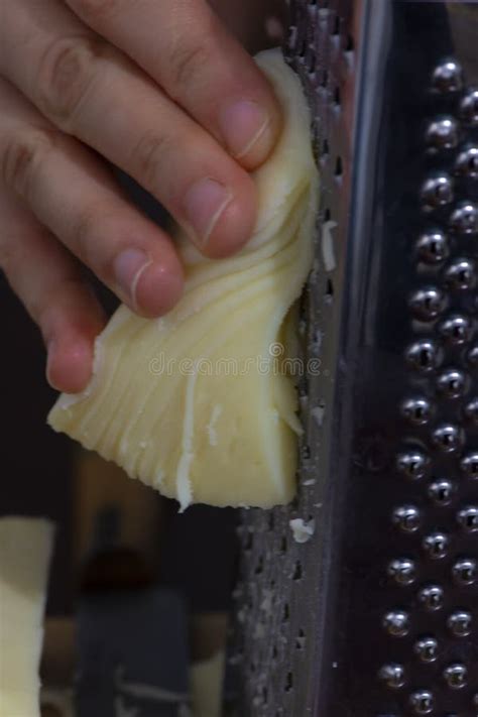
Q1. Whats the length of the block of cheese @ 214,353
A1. about 8.7 cm

